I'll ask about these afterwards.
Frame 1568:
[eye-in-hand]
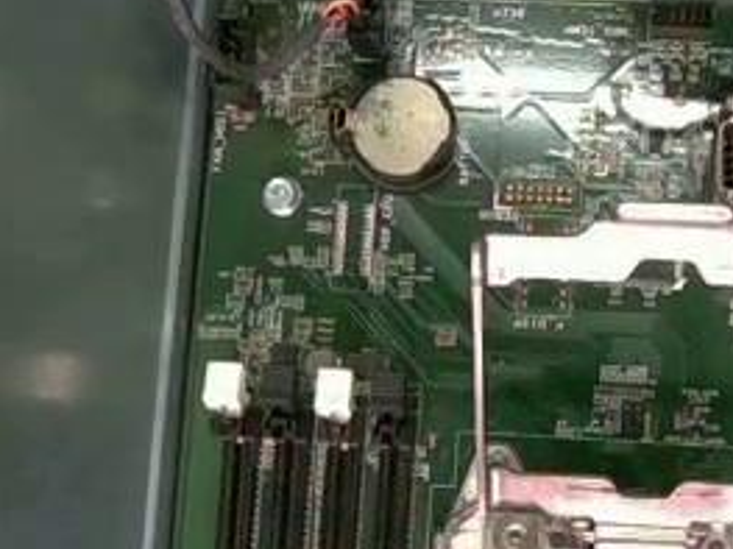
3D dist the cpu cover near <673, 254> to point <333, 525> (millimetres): 87
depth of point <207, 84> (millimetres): 234
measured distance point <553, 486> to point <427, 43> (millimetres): 93
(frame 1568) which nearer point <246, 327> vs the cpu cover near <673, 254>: cpu cover near <673, 254>
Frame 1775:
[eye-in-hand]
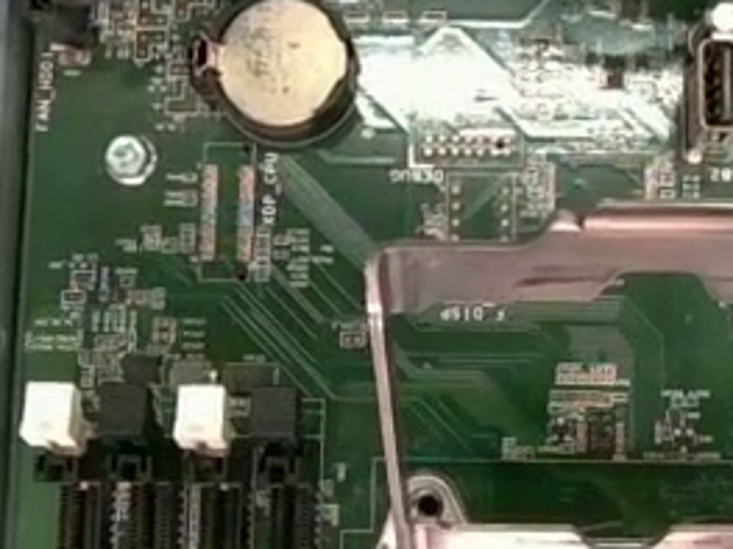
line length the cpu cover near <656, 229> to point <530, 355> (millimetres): 62
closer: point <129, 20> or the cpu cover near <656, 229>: cpu cover near <656, 229>
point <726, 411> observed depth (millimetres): 160
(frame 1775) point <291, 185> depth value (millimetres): 174
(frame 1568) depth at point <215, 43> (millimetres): 234
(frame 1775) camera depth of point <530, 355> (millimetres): 165
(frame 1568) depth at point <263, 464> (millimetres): 216
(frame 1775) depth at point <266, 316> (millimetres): 171
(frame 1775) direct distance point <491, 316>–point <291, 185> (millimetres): 37
